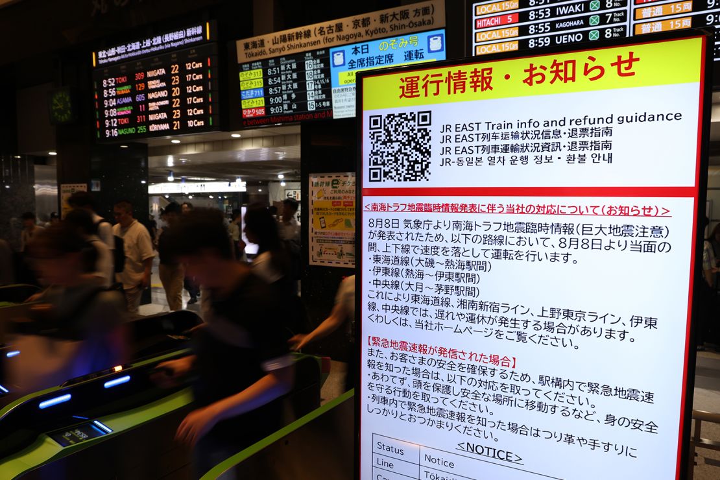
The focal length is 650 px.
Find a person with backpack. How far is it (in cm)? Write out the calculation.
Pixel: (67, 315)
Opposite edges: (59, 384), (73, 226)
Apparent size = √((73 − 59)² + (384 − 226)²) = 159 px
Real size ≈ 78.1 cm
Distance = focal length × real size ÷ apparent size = 650 × 78.1 ÷ 159 = 319.3 cm
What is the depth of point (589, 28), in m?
3.966
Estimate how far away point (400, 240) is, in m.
2.209
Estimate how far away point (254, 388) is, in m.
2.606
